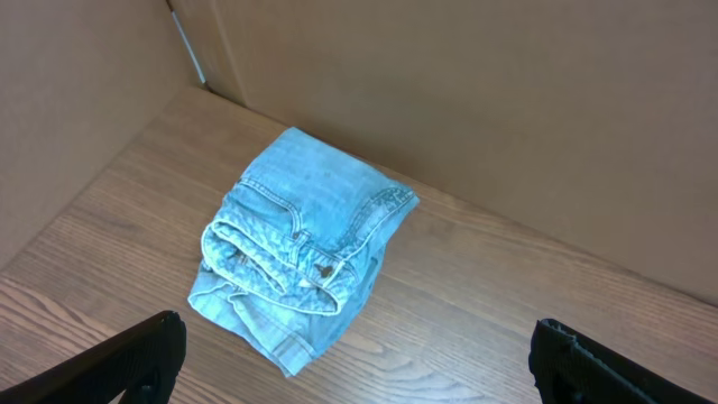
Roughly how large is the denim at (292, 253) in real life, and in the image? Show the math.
Real size ≈ 27.5 cm
Endpoints: (243, 336), (351, 156)
Size in the image = √((351 - 243)² + (336 - 156)²) = 210 px
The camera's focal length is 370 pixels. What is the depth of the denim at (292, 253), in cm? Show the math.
Depth = focal length × real size / size in the image = 370 × 27.5 / 210 = 48.5 cm
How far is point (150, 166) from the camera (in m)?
0.548
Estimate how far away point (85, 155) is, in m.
0.501
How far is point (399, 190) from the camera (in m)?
0.509
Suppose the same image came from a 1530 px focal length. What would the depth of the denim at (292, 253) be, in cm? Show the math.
Depth = focal length × real size / size in the image = 1530 × 27.5 / 210 = 200.4 cm
